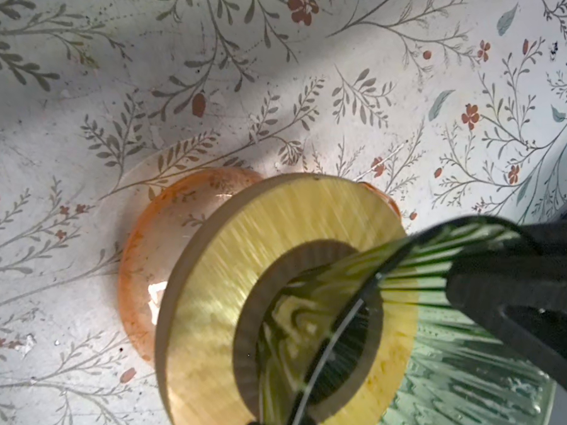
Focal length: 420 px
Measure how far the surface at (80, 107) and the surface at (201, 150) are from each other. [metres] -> Roughly 0.058m
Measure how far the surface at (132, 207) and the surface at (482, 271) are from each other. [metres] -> Roughly 0.153m
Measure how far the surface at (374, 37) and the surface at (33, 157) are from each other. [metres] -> Roughly 0.200m
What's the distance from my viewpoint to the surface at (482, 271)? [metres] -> Roughly 0.112m
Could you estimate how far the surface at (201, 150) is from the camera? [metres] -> Roughly 0.214m
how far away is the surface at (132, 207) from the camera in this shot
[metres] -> Roughly 0.201m
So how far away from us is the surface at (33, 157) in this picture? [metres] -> Roughly 0.176m
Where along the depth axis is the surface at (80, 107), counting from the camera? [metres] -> Roughly 0.182m
